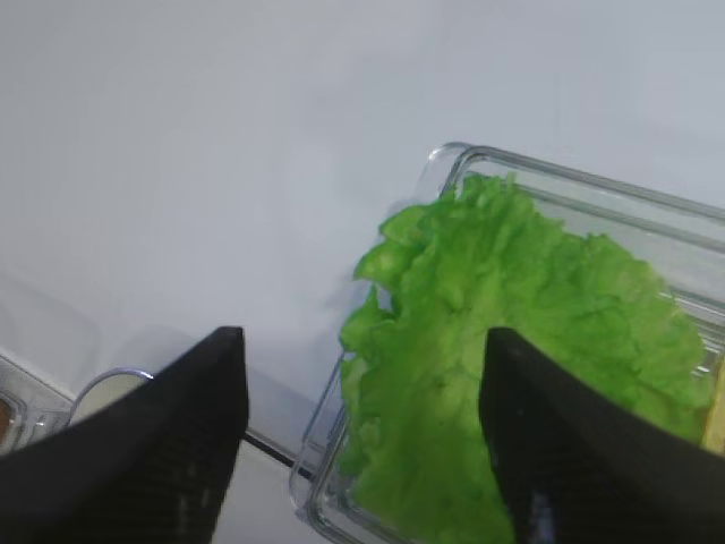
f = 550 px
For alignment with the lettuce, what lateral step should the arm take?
Right 3.3cm.
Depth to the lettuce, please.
About 17.5cm.
